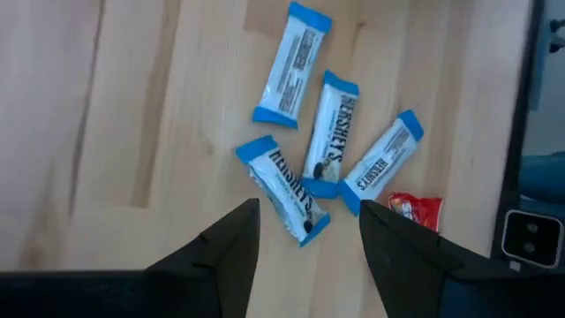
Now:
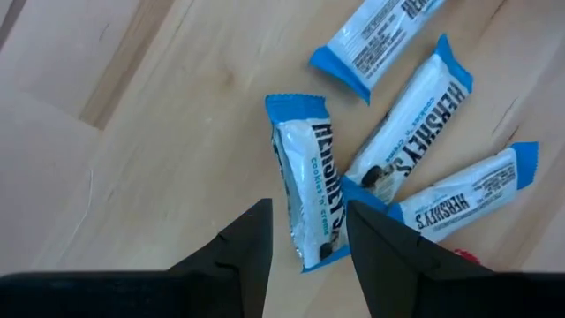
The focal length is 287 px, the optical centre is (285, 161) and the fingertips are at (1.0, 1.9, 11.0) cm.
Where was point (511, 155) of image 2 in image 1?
[400, 123]
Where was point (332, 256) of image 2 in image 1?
[315, 228]
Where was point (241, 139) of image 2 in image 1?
[230, 180]
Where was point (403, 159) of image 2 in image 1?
[333, 152]
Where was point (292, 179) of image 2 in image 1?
[270, 191]
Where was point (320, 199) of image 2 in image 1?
[290, 196]
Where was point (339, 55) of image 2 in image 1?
[269, 107]
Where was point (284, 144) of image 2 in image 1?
[257, 173]
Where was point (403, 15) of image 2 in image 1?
[296, 71]
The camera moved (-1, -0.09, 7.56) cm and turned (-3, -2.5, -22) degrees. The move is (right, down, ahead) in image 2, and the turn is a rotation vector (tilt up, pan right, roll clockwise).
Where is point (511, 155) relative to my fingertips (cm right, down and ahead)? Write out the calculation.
In image 1: (400, 123)
Lens distortion: small
Without the rotation = (400, 123) rotated by (3, 2.5, 22) degrees = (424, 157)
Disparity in x = 424 - 511 = -87 px
Pixels from centre = 424 - 285 = 139 px
Depth = (focal length * move right - pixels from centre * move ahead) / disparity = (287 * (-1) - 139 * 7.56) / (-87) = (-287 - 1050.84) / (-87) = -1337.84 / (-87) = 15.4 cm
Right of the camera ~ 12.3 cm
Down from the camera ~ -0.3 cm
From the fingertips = (right, down, depth) - fingertips = (12.3, -0.3, 15.4) - (1.0, 1.9, 11.0) = (11.3, -2.2, 4.4) cm
Between the fingers? no
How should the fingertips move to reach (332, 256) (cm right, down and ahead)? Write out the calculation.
In image 1: (315, 228)
Lens distortion: small
Without the rotation = (315, 228) rotated by (3, 2.5, 22) degrees = (303, 222)
Disparity in y = 222 - 256 = -34 px
Pixels from centre = 222 - 161 = 61 px
Depth = (focal length * move down - pixels from centre * move ahead) / disparity = (287 * (-0.09) - 61 * 7.56) / (-34) = (-25.83 - 461.16) / (-34) = -486.99 / (-34) = 14.3 cm
Right of the camera = (x - centre x) * depth / focal length = (332 - 285) * 14.3 / 287 = 2.3 cm
Down from the camera = (y - centre y) * depth / focal length = (256 - 161) * 14.3 / 287 = 4.7 cm
From the fingertips = (right, down, depth) - fingertips = (2.3, 4.7, 14.3) - (1.0, 1.9, 11.0) = (1.3, 2.8, 3.3) cm
Between the fingers? no
